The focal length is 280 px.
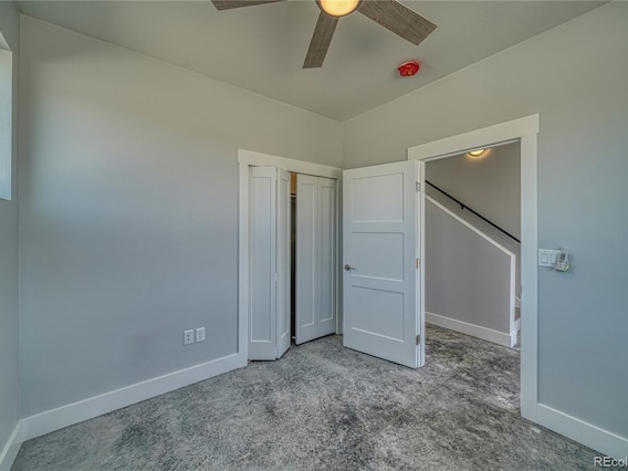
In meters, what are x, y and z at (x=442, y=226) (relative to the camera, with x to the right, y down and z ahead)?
(1.75, -0.13, 3.75)

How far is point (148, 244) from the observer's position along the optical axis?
2163 millimetres

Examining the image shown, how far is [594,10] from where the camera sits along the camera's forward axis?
1.68m

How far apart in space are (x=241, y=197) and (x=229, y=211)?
18 centimetres

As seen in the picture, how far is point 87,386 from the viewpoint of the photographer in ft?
6.29

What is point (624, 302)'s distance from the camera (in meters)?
1.58

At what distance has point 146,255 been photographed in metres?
2.15

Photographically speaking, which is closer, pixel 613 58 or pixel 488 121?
pixel 613 58

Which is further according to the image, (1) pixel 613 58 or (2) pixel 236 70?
(2) pixel 236 70

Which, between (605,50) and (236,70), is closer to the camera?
(605,50)

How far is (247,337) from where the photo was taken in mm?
2688

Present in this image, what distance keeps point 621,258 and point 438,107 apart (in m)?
1.70

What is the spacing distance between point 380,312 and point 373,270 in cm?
43

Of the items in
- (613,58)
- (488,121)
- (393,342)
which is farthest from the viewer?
(393,342)

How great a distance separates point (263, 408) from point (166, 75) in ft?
8.93

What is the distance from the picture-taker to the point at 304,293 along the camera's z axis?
10.5ft

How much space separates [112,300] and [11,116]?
1.28m

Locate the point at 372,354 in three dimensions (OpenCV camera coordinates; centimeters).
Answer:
(60, 124, 287)

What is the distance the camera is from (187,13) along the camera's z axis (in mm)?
1755

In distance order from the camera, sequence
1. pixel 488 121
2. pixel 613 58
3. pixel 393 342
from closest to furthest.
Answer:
pixel 613 58, pixel 488 121, pixel 393 342

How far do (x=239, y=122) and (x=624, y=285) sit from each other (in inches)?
120

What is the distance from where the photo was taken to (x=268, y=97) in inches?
112

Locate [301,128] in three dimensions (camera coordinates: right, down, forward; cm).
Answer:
(-15, -122, 314)
